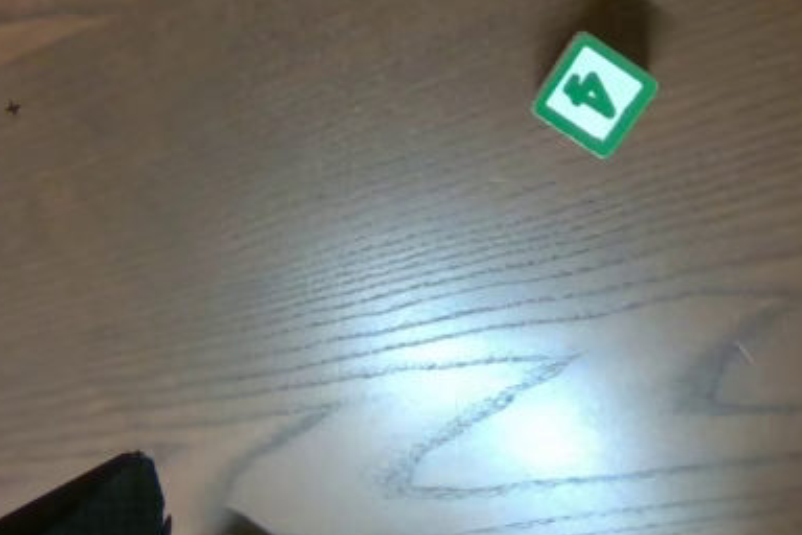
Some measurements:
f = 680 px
gripper centering move for the block seen at <598, 90> - Right: 1.4 in and up: 1.2 in
approach-axis distance from the jaw tips to the block seen at <598, 90> - 5.6 in
